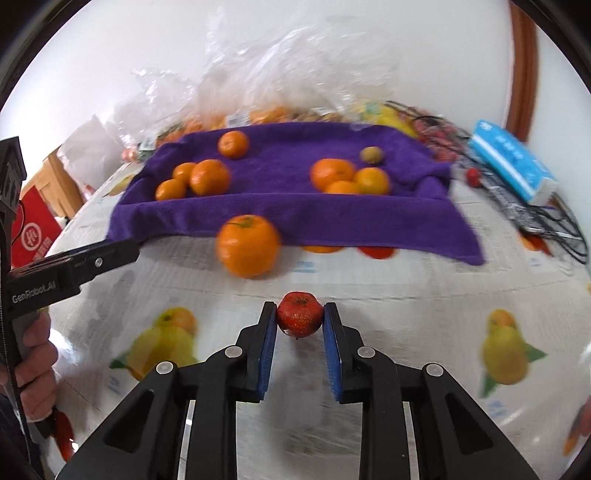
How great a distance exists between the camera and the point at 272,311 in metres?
0.11

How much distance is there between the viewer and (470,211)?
0.20 metres

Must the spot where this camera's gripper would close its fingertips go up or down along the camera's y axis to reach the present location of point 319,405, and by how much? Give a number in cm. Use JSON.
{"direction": "down", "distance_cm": 4.5}

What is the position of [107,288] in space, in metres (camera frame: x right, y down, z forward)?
(-0.185, 0.036, 0.159)

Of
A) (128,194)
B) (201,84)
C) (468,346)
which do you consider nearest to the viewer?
(468,346)

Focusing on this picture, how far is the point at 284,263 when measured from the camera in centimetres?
17.1

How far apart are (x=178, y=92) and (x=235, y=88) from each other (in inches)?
3.81

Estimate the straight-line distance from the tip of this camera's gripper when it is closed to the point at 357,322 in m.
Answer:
0.04

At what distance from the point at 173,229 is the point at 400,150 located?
0.27 meters

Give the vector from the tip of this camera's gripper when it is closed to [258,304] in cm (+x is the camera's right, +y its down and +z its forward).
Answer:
(-2.9, -0.1, 1.9)

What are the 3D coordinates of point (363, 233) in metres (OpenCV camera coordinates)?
(0.049, -0.014, 0.169)

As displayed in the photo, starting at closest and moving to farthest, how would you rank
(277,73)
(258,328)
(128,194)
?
1. (258,328)
2. (128,194)
3. (277,73)

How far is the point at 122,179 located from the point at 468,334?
1.777 ft

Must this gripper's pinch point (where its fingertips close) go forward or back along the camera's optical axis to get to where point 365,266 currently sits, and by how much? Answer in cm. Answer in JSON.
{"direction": "forward", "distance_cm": 3.5}

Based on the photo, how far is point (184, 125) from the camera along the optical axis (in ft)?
1.21

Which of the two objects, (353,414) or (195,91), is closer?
(353,414)

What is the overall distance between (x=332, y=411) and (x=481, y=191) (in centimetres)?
31.6

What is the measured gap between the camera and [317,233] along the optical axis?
17.5 cm

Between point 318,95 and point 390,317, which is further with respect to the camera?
point 318,95

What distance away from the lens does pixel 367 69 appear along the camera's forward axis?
0.23 meters

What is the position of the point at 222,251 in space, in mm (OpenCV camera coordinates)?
(-52, 0, 147)

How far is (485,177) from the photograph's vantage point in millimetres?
228

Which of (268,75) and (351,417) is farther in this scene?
(268,75)

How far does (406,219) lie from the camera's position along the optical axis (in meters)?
0.16

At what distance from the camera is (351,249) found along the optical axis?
0.581 ft

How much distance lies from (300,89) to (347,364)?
393mm

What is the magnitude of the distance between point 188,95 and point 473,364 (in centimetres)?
45.0
